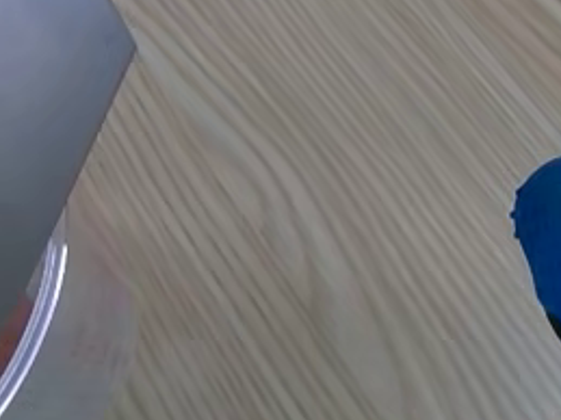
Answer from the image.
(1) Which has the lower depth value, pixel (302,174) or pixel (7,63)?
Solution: That's pixel (7,63).
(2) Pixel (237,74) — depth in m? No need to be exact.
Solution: The depth is 0.25m.
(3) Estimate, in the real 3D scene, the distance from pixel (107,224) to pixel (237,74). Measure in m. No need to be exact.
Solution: Looks like 0.06m.
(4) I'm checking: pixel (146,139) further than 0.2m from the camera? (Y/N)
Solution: Y
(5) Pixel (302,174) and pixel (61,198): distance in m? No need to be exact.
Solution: I get 0.11m.
